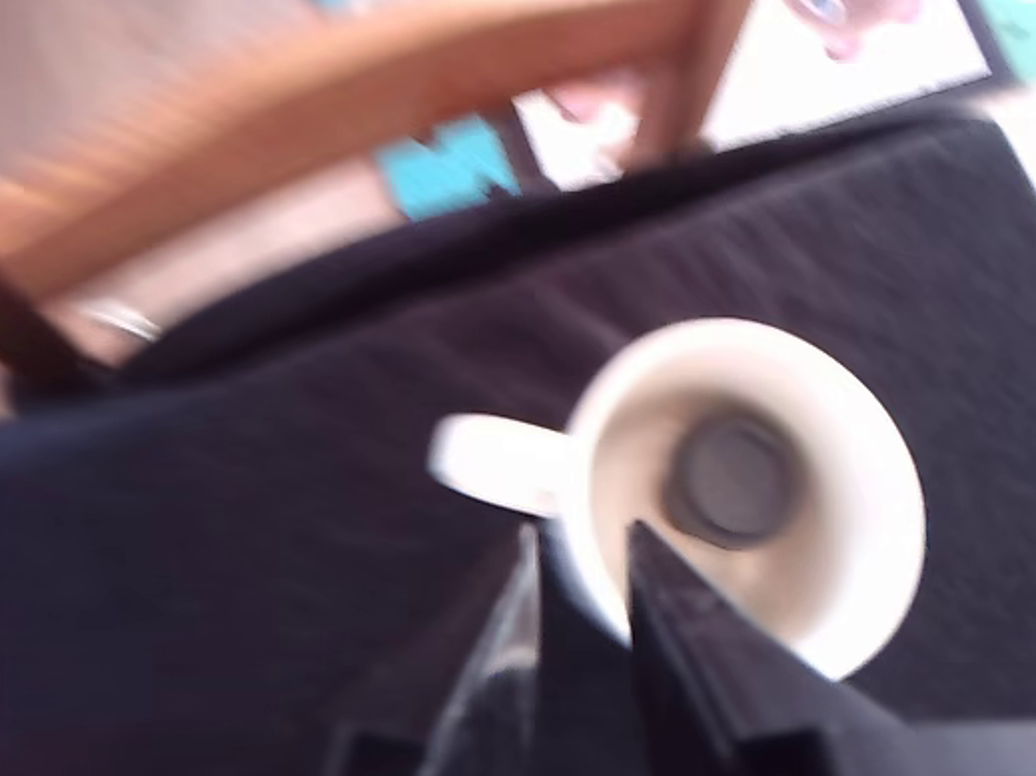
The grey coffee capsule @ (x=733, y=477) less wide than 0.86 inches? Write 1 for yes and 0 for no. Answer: 0
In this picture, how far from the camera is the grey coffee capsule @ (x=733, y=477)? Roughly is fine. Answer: 24 centimeters.
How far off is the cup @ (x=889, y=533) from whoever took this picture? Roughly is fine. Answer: Close to 21 centimeters.
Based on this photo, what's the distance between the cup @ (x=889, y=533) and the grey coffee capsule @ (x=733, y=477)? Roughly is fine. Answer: About 4 centimeters apart.
